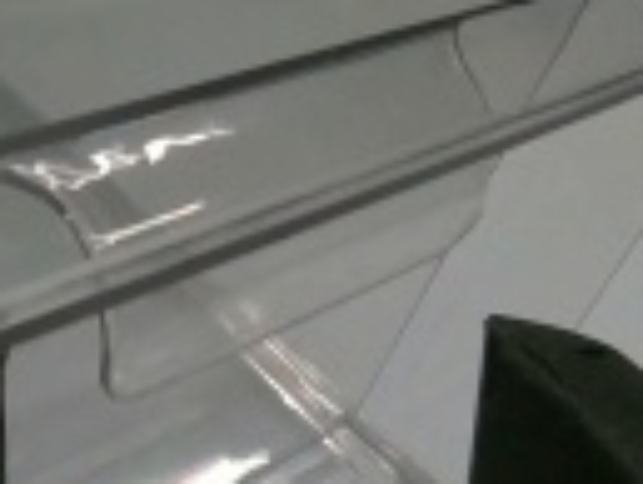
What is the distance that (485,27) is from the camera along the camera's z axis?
0.474 ft

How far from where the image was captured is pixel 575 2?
157mm

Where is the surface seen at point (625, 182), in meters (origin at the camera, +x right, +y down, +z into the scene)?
(0.044, -0.008, 0.174)

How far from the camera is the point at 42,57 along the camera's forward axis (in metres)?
0.268

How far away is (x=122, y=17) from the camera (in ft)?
0.798

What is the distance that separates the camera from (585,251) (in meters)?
0.182

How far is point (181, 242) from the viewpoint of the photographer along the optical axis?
0.085m

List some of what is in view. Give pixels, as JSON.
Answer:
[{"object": "box", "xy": [77, 192]}]

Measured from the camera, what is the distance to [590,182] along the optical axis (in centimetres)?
17.6

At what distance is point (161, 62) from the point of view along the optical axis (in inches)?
9.29
